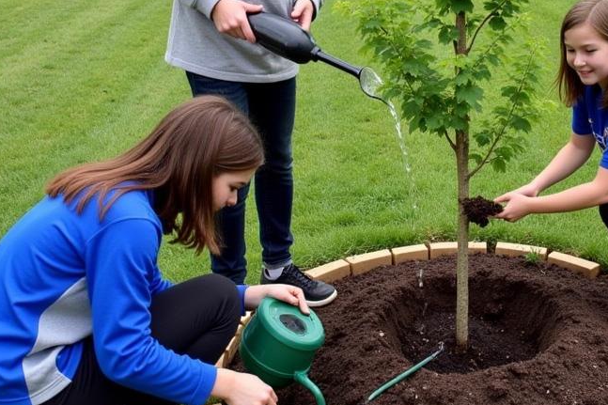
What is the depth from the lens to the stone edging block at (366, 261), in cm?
382.2
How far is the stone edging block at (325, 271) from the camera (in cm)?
375.0
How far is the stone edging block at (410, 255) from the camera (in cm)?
388.8
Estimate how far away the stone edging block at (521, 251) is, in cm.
390.4
